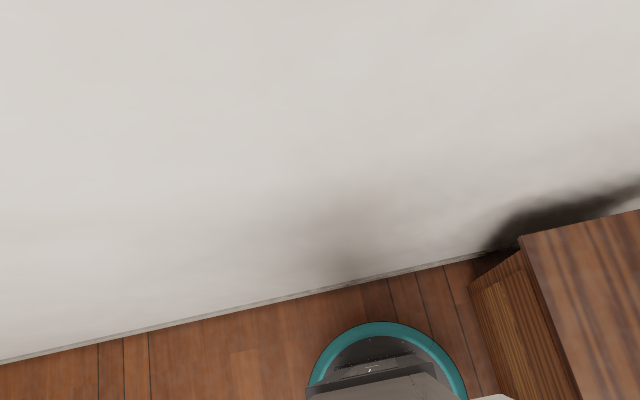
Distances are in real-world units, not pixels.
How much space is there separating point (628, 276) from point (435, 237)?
0.517 meters

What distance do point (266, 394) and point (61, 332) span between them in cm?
86.6

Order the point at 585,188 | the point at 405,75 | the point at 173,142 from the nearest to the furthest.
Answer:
the point at 405,75 → the point at 173,142 → the point at 585,188

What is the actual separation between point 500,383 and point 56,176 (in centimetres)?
164.7

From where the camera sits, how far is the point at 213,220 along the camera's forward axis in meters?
0.784

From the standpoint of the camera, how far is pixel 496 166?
2.684 feet

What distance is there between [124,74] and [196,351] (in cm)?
177.5

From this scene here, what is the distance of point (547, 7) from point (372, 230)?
2.417ft

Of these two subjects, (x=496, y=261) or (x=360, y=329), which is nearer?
(x=360, y=329)

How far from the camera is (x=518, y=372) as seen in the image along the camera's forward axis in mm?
1313

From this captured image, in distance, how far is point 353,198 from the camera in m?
0.826

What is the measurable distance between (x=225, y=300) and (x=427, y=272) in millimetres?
897

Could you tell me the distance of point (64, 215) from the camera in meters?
0.635

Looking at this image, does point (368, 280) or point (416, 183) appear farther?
point (368, 280)

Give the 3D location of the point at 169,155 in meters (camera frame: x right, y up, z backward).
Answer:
(-0.195, 0.058, -0.532)

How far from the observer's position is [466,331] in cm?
175.8

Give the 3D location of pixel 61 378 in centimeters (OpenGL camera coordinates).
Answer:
(-123.8, -85.5, -196.3)

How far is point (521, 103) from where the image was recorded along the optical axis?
591 millimetres

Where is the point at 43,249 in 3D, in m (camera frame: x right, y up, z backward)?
(-0.506, -0.091, -0.750)

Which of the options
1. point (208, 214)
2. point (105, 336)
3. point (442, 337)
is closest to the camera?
point (208, 214)

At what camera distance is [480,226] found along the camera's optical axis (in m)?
1.311

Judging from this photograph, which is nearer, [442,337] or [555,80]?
[555,80]

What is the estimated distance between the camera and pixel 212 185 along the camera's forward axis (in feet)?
2.102
